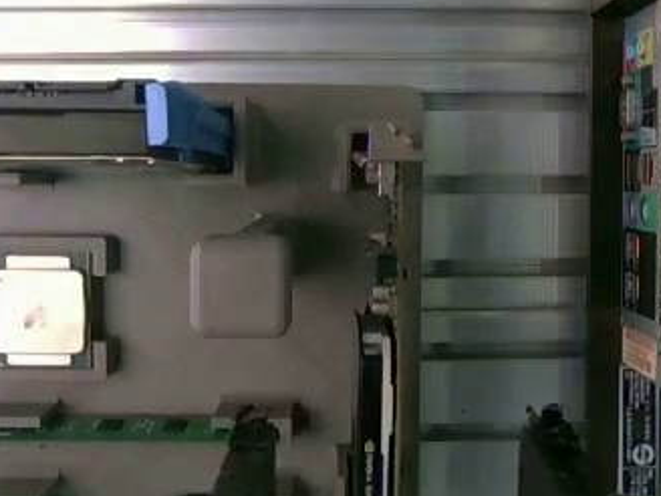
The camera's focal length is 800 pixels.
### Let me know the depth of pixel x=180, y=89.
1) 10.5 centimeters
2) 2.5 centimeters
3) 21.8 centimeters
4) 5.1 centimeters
3

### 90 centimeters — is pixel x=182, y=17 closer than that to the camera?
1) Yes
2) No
1

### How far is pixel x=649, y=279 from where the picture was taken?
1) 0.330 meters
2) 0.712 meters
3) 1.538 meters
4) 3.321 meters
1

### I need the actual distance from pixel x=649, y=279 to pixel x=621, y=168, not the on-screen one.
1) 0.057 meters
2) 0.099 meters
1

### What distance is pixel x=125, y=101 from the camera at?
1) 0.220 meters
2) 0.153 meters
1

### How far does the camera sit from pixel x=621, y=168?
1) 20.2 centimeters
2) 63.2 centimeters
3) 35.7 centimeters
3

